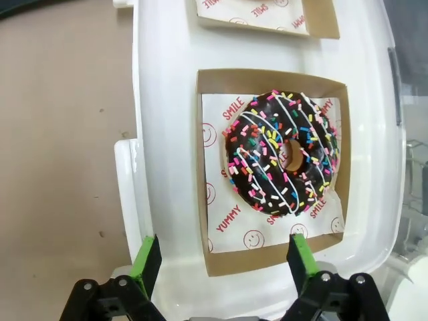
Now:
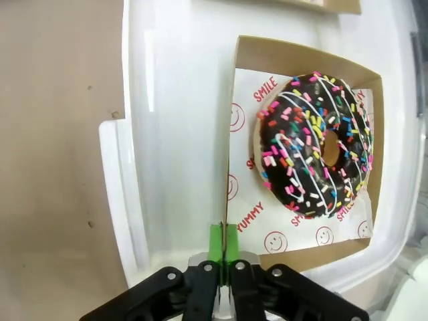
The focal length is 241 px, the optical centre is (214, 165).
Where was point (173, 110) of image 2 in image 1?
[177, 130]
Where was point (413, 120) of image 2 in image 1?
[394, 128]
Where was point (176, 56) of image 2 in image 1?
[178, 83]
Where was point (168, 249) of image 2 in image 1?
[174, 254]
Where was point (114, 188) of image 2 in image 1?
[127, 198]
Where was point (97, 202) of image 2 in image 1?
[109, 213]
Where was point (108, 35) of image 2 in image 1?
[117, 64]
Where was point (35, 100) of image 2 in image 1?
[51, 121]
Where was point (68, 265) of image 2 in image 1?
[80, 273]
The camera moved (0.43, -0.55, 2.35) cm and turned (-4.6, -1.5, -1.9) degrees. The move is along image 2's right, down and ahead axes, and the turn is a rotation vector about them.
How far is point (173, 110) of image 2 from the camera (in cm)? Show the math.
Same point in image 1: (177, 130)
Lens distortion: small
Without the rotation = (177, 130) rotated by (4.6, 1.5, 1.9) degrees = (184, 109)
Disparity in x = 184 − 173 = 11 px
Pixels from centre = 184 − 214 = -30 px
Depth = (focal length × move right − pixels from centre × move ahead) ÷ disparity = (241 × 0.43 − (-30) × 2.35) ÷ 11 = (103.63 − (-70.5)) ÷ 11 = 174.13 ÷ 11 = 15.8 cm
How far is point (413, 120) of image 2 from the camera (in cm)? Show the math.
Same point in image 1: (394, 128)
Lens distortion: too large to triangulate
Depth ≈ 19.4 cm
